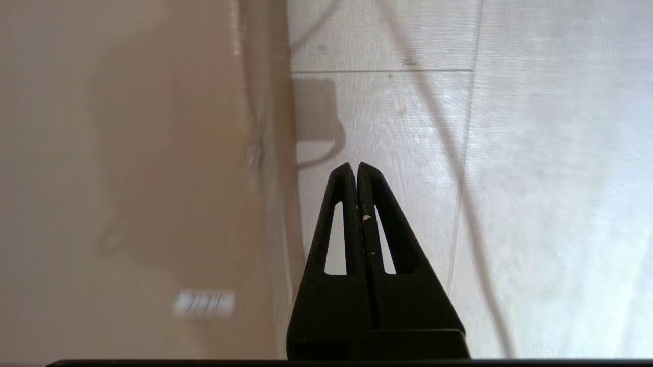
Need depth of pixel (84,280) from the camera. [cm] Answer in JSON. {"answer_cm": 22.8}
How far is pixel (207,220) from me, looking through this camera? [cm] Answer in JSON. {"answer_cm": 22.1}
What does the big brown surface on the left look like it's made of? It looks like it could be cardboard, though it's too blurry to be certain.
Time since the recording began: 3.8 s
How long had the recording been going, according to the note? 3.8 seconds
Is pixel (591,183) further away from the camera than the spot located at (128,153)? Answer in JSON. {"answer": true}
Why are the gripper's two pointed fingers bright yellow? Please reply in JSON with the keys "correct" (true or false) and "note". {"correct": false, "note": "The two pointed fingers are black, not bright yellow."}
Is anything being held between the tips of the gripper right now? No, the fingertips are together with nothing visible between them.
